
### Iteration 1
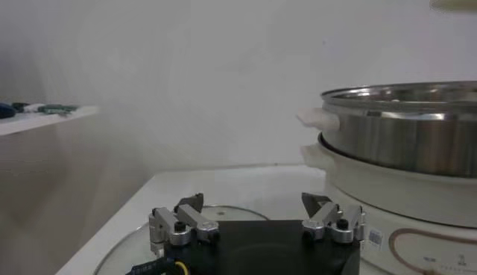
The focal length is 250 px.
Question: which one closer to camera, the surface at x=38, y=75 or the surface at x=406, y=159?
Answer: The surface at x=406, y=159.


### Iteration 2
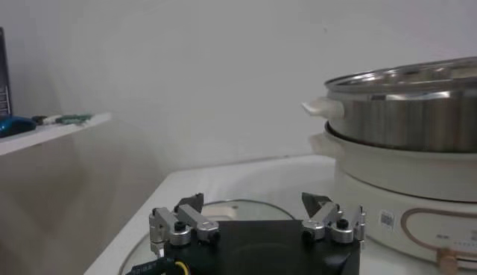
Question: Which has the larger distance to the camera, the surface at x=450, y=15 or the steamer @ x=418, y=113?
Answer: The surface at x=450, y=15.


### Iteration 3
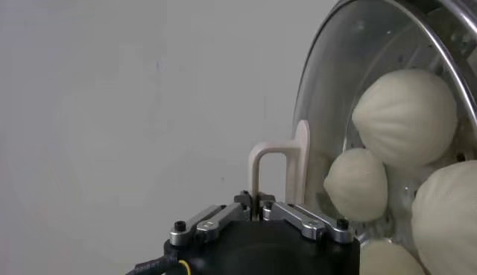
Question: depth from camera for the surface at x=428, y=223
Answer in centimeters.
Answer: Roughly 13.1 cm.

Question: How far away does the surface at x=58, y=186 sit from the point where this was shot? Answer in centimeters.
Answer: Roughly 50.6 cm.

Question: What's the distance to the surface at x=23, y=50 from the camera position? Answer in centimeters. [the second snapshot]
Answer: Roughly 69.0 cm.

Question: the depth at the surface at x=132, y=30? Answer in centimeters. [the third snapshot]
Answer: Roughly 47.6 cm.

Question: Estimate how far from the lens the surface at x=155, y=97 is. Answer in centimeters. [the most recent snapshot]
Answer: Roughly 48.8 cm.

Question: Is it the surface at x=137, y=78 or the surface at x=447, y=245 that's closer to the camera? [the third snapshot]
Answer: The surface at x=447, y=245.

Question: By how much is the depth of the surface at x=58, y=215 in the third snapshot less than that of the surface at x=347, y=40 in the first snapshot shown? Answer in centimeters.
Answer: 10.0 cm.

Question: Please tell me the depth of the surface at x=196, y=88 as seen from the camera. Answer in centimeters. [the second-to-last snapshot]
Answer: Roughly 68.2 cm.

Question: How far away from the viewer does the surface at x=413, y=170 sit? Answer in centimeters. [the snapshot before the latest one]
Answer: Roughly 26.6 cm.

